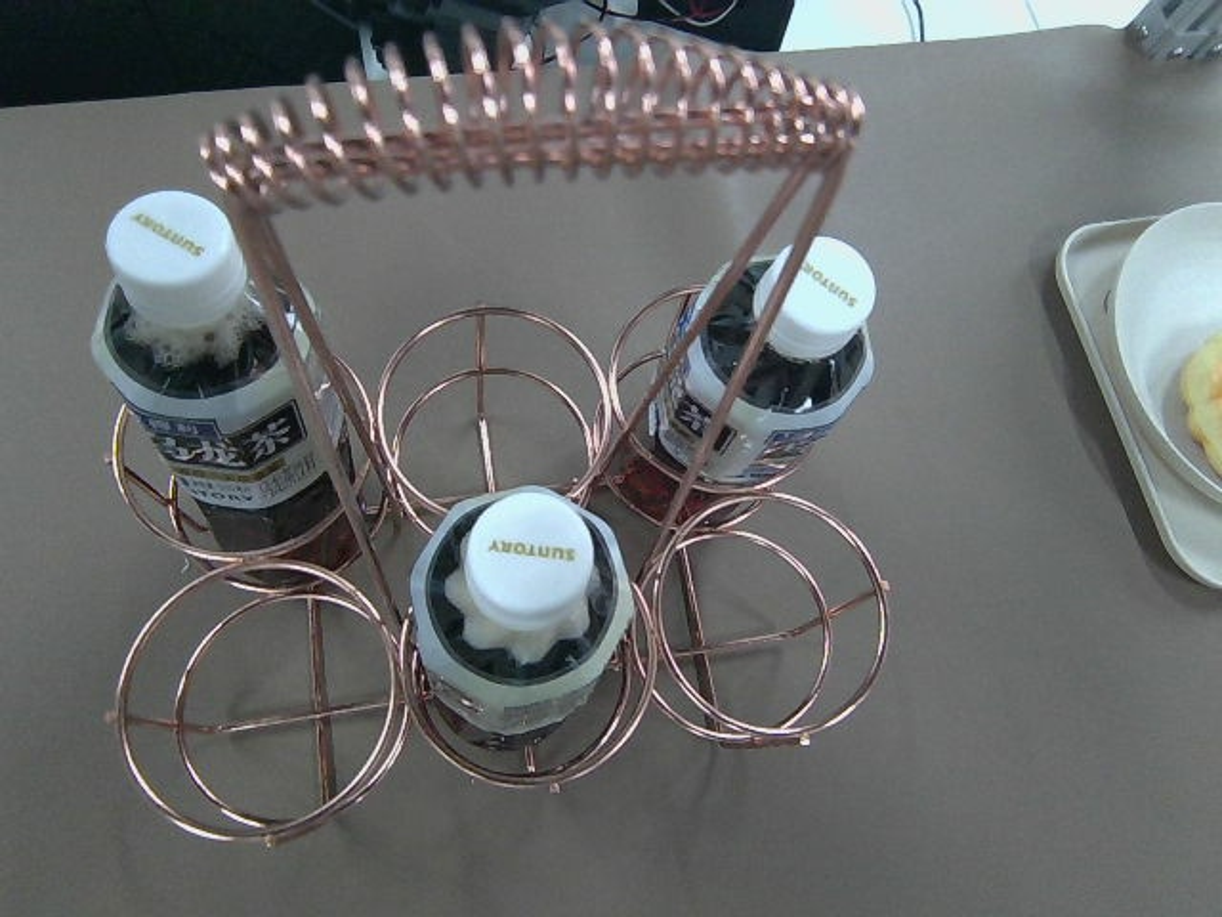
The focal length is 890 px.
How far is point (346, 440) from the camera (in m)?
0.335
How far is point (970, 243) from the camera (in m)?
0.523
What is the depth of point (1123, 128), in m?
0.569
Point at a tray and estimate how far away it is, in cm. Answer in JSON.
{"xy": [1093, 253], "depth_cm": 52.9}
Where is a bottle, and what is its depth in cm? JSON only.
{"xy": [520, 577], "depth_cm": 20.5}
